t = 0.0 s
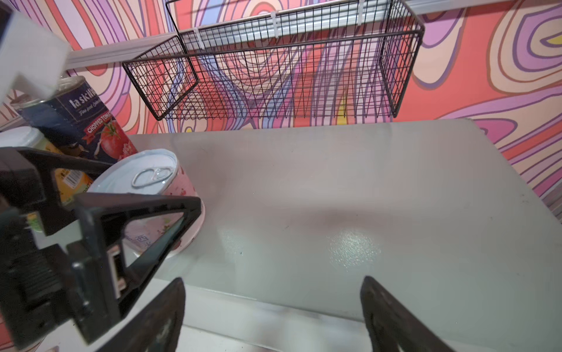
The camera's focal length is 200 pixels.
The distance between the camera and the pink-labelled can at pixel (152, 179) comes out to 0.159m.
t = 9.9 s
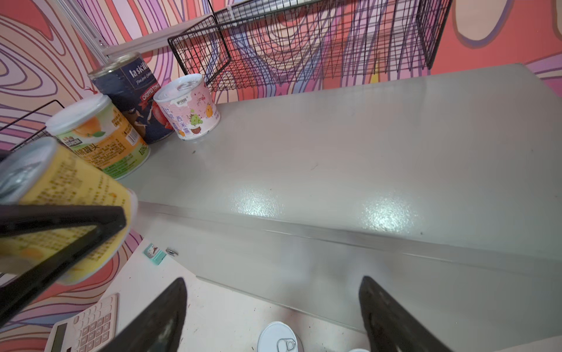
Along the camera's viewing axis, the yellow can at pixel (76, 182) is 0.125m out.
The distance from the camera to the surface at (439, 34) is 0.204m.
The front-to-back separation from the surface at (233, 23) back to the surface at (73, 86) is 0.148m.
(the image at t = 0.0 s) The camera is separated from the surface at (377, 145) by 0.225m.
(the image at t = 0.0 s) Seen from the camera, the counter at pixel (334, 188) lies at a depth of 0.195m.
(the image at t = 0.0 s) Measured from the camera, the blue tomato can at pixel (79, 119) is 0.235m away.
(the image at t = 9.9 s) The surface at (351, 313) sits 0.301m from the camera.
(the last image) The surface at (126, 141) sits 0.272m from the camera.
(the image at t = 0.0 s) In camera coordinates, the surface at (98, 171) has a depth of 0.182m.
